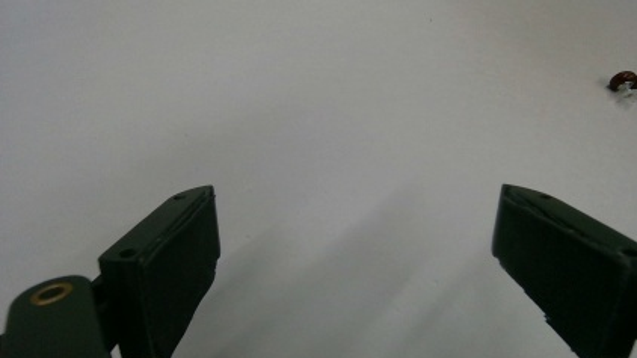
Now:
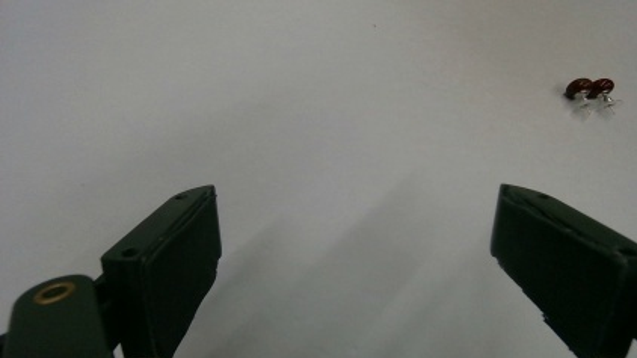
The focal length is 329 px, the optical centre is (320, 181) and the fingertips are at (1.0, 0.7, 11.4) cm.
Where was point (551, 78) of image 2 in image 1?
[595, 71]
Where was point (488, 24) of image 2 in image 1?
[533, 23]
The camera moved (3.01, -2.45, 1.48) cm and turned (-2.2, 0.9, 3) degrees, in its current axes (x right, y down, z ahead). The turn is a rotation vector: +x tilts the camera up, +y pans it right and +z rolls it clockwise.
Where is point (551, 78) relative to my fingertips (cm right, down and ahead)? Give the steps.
In image 1: (595, 71)
Lens distortion: small
Corrected for the turn = (595, 71) rotated by (2.2, -0.9, -3) degrees = (584, 44)
Parallax in y = 44 − 78 = -34 px
Pixels from centre = 44 − 181 = -137 px
Depth = (focal length × move down − pixels from centre × move ahead) ÷ parallax = (329 × (-2.45) − (-137) × 1.48) ÷ (-34) = (-806.05 − (-202.76)) ÷ (-34) = -603.29 ÷ (-34) = 17.7 cm
Right of the camera ≈ 12.6 cm
Down from the camera ≈ -5.6 cm
From the fingertips = (right, down, depth) − fingertips = (12.6, -5.6, 17.7) − (1.0, 0.7, 11.4) = (11.6, -6.3, 6.3) cm
Between the fingers? no
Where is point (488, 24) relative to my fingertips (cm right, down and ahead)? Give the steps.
In image 1: (533, 23)
Lens distortion: small
Corrected for the turn = (533, 23) rotated by (2.2, -0.9, -3) degrees = (521, -2)
Parallax in x = 521 − 488 = 33 px
Pixels from centre = 521 − 320 = 201 px
Depth = (focal length × move right − pixels from centre × move ahead) ÷ parallax = (329 × 3.01 − 201 × 1.48) ÷ 33 = (990.29 − 297.48) ÷ 33 = 692.81 ÷ 33 = 21.0 cm
Right of the camera ≈ 10.9 cm
Down from the camera ≈ -10.1 cm
From the fingertips = (right, down, depth) − fingertips = (10.9, -10.1, 21.0) − (1.0, 0.7, 11.4) = (9.9, -10.8, 9.6) cm
Between the fingers? no
